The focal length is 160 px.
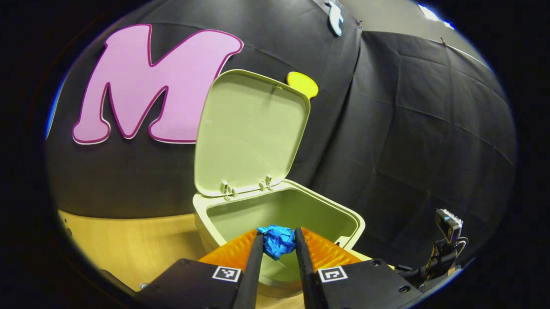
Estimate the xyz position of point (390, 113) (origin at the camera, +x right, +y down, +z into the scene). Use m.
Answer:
(0.482, -0.198, 0.511)

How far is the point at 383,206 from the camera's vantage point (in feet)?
2.09

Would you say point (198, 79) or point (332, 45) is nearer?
point (198, 79)

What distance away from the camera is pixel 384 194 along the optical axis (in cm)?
64.8

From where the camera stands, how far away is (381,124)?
1.689ft

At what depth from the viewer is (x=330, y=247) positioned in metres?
0.09

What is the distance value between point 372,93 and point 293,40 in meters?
0.41

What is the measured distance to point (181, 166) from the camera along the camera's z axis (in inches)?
13.82

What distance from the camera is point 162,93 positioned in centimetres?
24.9

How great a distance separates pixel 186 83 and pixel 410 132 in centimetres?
93.2

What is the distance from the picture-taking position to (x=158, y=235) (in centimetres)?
34.1

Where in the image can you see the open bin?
(219, 213)

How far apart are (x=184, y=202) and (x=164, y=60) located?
44.2 cm

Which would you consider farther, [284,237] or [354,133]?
[354,133]

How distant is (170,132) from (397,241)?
1063mm

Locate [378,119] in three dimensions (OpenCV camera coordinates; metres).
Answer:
(0.410, -0.163, 0.518)

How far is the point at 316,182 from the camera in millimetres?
736

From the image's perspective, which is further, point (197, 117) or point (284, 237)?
point (197, 117)
